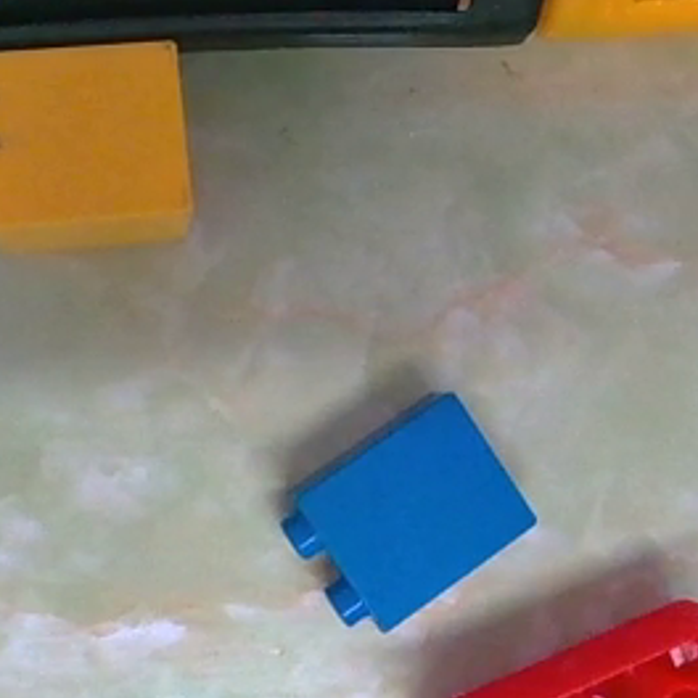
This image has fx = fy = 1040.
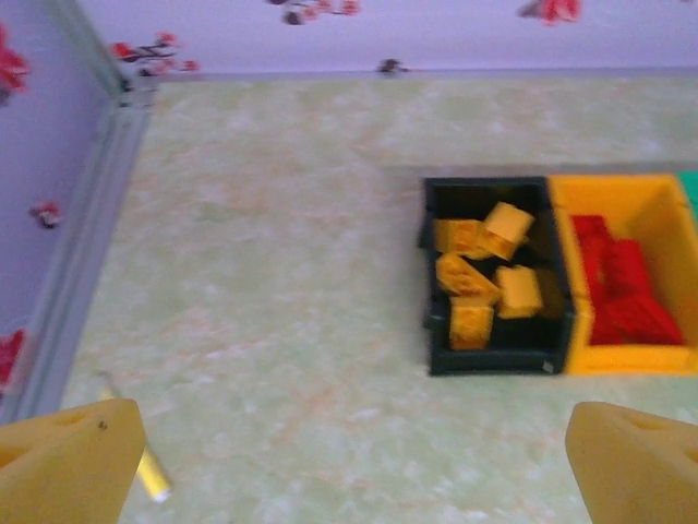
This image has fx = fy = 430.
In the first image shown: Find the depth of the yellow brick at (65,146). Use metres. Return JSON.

{"estimate_m": 0.184}

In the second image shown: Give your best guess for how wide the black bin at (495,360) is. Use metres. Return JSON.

{"estimate_m": 0.118}

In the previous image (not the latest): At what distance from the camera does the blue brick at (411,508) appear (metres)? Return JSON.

{"estimate_m": 0.203}

